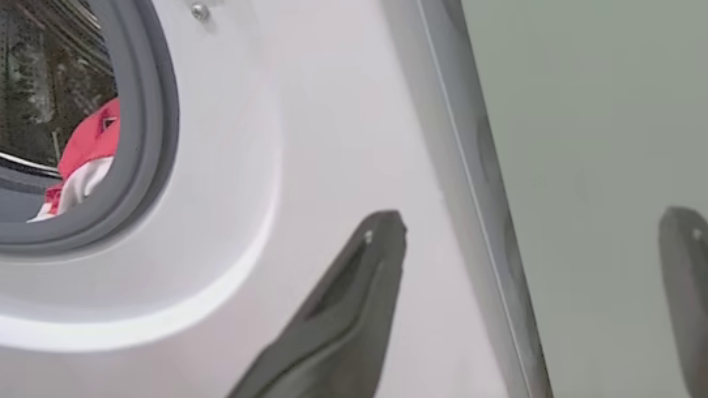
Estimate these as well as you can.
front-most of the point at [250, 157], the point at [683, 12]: the point at [683, 12]
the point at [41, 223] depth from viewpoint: 53.4 centimeters
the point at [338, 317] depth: 8.9 centimeters
